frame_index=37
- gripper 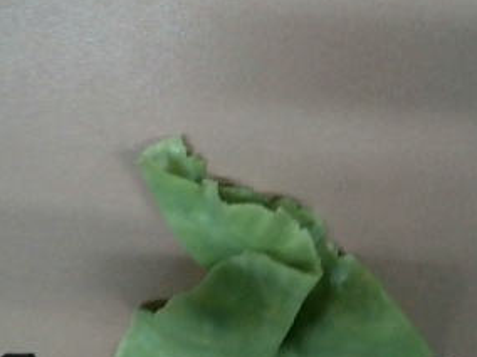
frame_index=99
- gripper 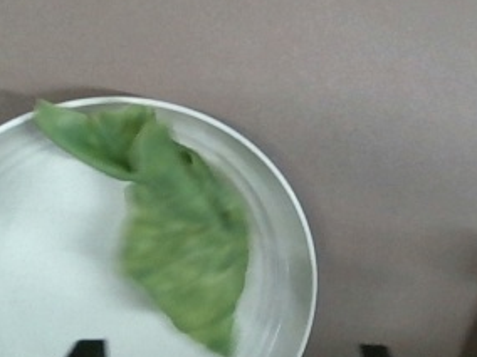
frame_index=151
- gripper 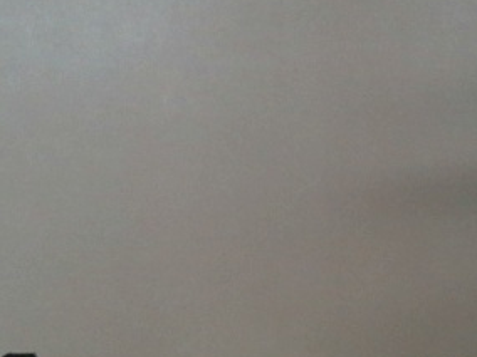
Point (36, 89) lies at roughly 624 mm from the camera.
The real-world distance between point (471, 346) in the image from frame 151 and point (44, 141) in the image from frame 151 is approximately 465 mm.
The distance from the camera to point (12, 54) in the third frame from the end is 217 mm.
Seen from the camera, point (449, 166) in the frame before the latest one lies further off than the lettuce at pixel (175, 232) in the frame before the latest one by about 65 mm.
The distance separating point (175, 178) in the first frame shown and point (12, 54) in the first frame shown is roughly 68 mm.
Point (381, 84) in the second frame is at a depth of 346 mm.
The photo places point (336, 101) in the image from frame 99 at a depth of 341 mm.
